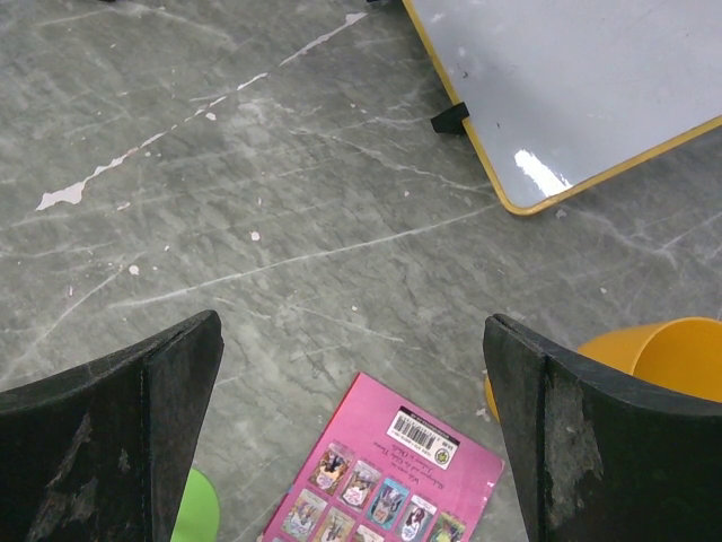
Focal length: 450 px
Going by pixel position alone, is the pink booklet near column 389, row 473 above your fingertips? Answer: no
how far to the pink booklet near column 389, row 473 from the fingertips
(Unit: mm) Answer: about 219 mm
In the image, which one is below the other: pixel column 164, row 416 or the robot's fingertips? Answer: pixel column 164, row 416
